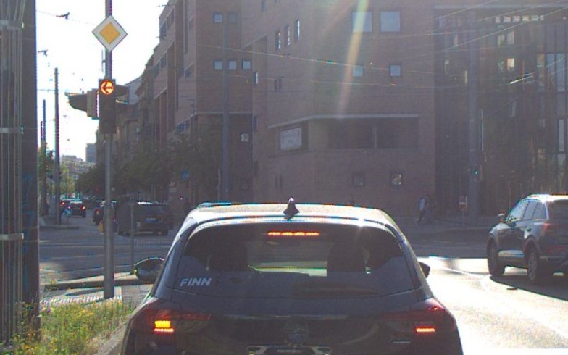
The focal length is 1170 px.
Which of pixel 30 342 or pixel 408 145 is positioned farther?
pixel 408 145

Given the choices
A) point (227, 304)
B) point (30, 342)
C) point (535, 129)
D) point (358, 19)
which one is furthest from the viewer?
point (358, 19)

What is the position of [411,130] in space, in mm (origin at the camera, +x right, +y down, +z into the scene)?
(8375, -2963, 76560)

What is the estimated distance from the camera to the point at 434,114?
74.6 meters

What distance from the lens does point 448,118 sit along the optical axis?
245 ft

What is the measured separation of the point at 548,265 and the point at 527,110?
2096 inches

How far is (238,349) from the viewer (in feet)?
17.3

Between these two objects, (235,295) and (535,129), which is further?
(535,129)

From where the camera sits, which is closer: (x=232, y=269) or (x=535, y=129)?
(x=232, y=269)

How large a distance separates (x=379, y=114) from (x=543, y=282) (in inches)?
2149

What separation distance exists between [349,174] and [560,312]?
59023 millimetres

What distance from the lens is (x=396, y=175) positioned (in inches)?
2988

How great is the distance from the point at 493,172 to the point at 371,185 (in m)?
7.77

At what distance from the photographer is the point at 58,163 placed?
254 ft

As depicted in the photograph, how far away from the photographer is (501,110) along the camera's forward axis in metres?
73.0

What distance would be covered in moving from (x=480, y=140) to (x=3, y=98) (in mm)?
57732

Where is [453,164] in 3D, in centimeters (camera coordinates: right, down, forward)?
(1079, -81, 7448)

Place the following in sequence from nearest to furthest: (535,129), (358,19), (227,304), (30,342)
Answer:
1. (227,304)
2. (30,342)
3. (535,129)
4. (358,19)

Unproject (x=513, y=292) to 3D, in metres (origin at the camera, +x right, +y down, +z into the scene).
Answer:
(3.74, 1.78, 18.98)

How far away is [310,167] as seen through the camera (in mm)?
75867

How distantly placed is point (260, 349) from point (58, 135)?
73773 millimetres

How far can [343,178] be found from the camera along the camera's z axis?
7471cm

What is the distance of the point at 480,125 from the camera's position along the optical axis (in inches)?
2617
